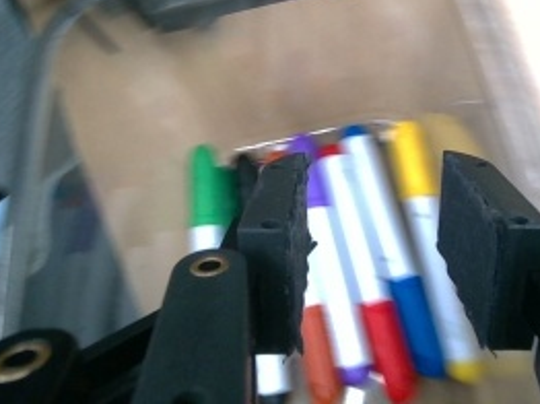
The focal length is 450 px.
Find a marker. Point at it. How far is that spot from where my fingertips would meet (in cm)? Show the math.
Where the fingertips would meet: at (372, 182), depth: about 11.2 cm
Marker: at (361, 149), depth: about 24.9 cm
Forward = object depth - fingertip depth = 24.9 - 11.2 = 13.7 cm
Right of the fingertips: about 0.5 cm
Down from the fingertips: about -1.1 cm
Straight-line distance = sqrt(forward^2 + right^2 + down^2) = sqrt(13.7^2 + 0.5^2 + (-1.1)^2) = 13.8 cm
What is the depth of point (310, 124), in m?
0.282
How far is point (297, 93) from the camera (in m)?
0.292
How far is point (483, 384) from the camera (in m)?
0.216
